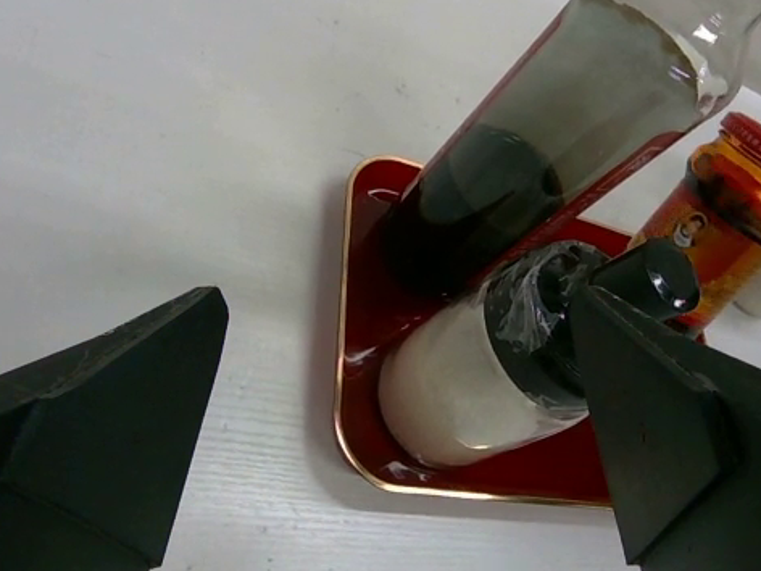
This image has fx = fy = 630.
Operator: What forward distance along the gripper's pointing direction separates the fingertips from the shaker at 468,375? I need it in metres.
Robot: Looks like 0.023 metres.
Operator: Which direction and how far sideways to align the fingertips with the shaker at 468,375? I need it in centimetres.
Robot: From here, 2.4 centimetres right.
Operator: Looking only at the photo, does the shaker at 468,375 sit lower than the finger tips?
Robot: Yes.
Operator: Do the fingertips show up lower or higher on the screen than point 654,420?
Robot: The fingertips are higher in the photo.
